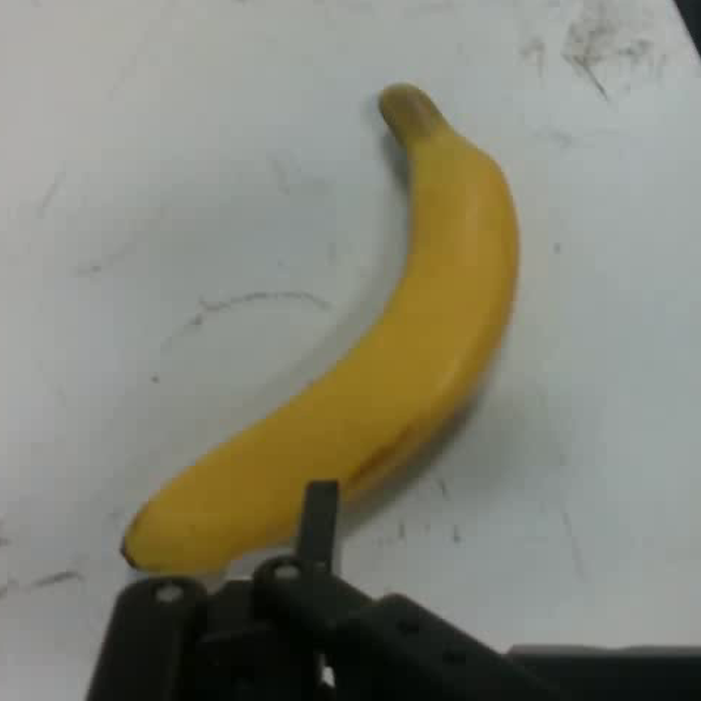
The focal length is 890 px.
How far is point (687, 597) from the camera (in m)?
0.30
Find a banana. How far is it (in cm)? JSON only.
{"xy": [349, 429], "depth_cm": 27.9}
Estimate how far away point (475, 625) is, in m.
0.30
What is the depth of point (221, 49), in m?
0.35
